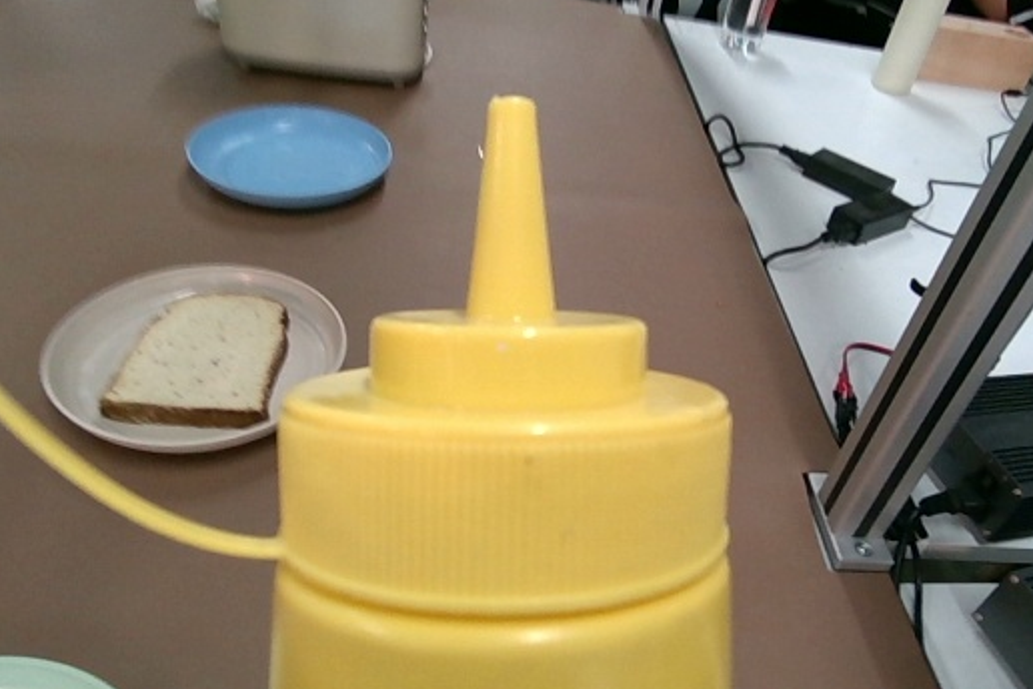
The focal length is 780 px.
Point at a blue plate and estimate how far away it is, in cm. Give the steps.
Pixel: (283, 157)
Endpoints: (189, 157), (391, 157)
Apparent size = 391 - 189 = 202 px
True size ≈ 19.4 cm
Depth = focal length × true size / apparent size = 780 × 19.4 / 202 = 74.9 cm
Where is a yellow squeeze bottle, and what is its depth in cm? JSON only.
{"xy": [501, 625], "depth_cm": 8.2}
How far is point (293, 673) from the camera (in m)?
0.089
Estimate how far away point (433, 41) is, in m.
1.147
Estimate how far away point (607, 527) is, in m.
0.085
